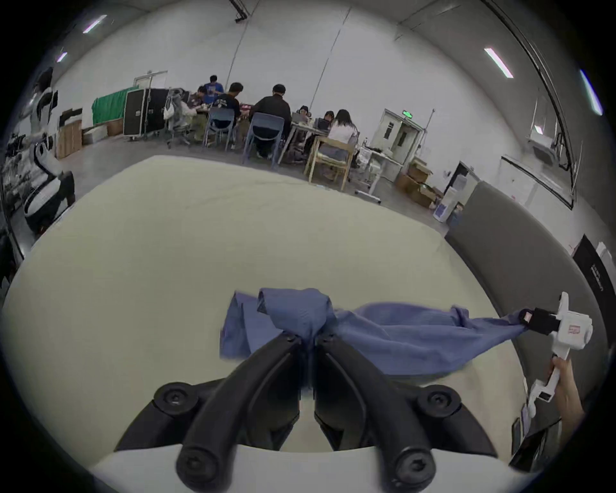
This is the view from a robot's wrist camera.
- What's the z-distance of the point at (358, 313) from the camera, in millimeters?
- 364 mm
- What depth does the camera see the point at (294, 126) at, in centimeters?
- 254.2 cm
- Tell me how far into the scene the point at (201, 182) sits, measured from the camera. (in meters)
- 0.633 m
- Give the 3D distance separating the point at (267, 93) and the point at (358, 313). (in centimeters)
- 573.4 cm
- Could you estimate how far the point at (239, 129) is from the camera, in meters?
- 2.666 m
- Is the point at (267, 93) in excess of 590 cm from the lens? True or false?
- False
